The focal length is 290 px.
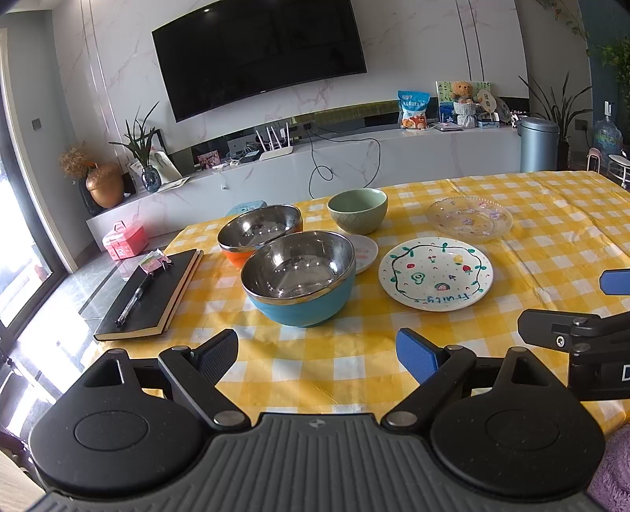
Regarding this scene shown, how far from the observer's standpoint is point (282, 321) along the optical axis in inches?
11.57

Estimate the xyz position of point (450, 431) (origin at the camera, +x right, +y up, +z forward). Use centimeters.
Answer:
(2.9, -3.7, 5.2)

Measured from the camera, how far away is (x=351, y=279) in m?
0.297

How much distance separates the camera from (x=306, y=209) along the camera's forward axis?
0.600 metres

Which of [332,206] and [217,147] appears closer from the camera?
[332,206]

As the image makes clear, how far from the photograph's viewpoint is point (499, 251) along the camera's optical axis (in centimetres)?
35.5

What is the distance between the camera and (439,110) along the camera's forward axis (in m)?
1.524

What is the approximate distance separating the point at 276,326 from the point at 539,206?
50.3 cm

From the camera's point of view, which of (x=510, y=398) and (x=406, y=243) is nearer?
(x=510, y=398)

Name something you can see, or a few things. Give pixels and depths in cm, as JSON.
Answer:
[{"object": "black notebook", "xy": [151, 294], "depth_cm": 40.7}, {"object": "pen", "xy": [131, 301], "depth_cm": 38.8}]

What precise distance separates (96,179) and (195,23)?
4.090 feet

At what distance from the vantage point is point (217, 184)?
5.345 feet

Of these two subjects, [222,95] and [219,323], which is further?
[222,95]

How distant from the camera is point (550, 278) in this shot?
0.285 meters

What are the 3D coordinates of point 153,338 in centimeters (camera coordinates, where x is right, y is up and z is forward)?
(-22.5, -10.5, 35.4)

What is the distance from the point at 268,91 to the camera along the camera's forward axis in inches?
60.36

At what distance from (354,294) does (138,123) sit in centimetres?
205.4

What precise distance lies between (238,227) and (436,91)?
1.668 metres
